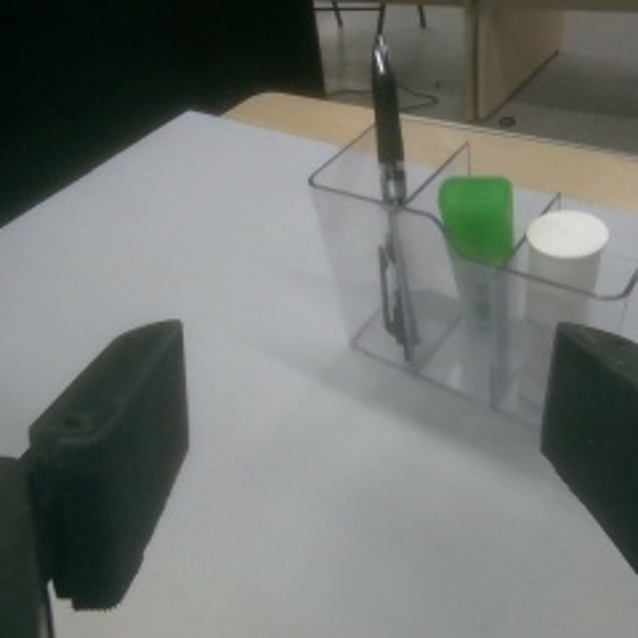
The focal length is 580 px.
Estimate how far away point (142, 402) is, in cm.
7.6
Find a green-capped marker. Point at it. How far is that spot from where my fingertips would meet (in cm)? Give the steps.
Where the fingertips would meet: pixel (358, 353), depth ≈ 11.2 cm
Green-capped marker: pixel (477, 198), depth ≈ 19.2 cm
Ahead = object depth − fingertip depth = 19.2 − 11.2 = 8.0 cm
Right of the fingertips ≈ 4.6 cm
Down from the fingertips ≈ -4.7 cm
Straight-line distance = √(ahead² + right² + down²) = √(8.0² + 4.6² + (-4.7)²) = 10.4 cm
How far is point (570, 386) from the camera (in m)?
0.093
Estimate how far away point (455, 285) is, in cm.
22.5
